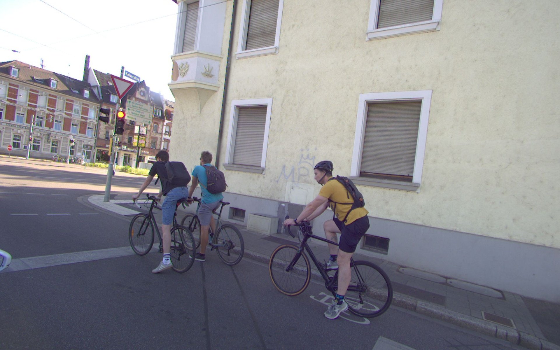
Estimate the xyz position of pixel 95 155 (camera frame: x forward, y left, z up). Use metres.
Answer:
(54.59, 35.27, 5.08)

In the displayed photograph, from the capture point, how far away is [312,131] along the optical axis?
743cm

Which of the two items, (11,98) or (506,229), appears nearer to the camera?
(506,229)

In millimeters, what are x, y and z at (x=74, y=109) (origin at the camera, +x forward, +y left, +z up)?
(51197, 36835, 12529)

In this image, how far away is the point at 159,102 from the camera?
68011 millimetres

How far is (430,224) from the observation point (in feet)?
19.5

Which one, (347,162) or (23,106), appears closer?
(347,162)

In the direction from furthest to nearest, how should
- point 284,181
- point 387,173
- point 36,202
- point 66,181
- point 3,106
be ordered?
point 3,106
point 66,181
point 36,202
point 284,181
point 387,173

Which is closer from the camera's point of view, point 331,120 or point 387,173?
point 387,173

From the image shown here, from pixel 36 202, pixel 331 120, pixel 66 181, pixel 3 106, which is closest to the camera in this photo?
pixel 331 120

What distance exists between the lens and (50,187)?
484 inches

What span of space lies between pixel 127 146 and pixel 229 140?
57.8 m

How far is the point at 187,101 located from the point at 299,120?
4382 mm

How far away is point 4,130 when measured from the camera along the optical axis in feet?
143

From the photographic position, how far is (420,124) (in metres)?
6.11

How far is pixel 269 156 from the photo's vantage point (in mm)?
8103

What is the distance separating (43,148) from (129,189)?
1758 inches

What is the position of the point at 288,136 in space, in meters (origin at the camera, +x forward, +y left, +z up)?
(7.78, -0.20, 1.21)

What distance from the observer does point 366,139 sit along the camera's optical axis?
6865mm

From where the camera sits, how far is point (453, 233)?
5.66 m

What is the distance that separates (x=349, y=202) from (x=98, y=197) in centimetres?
1106

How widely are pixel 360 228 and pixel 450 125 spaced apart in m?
3.80

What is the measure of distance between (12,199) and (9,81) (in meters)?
50.7
